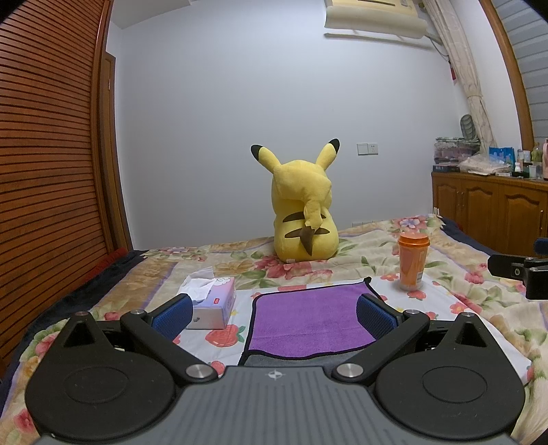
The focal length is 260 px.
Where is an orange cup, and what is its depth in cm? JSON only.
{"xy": [413, 244], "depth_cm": 52.2}
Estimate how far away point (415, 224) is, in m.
1.093
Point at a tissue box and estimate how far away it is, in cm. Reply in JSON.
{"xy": [212, 313], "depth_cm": 48.6}
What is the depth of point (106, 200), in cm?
85.9
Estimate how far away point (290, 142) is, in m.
1.771
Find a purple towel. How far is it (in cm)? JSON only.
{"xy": [297, 323], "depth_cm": 48.8}
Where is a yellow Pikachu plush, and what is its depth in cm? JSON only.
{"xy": [305, 230], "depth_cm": 82.6}
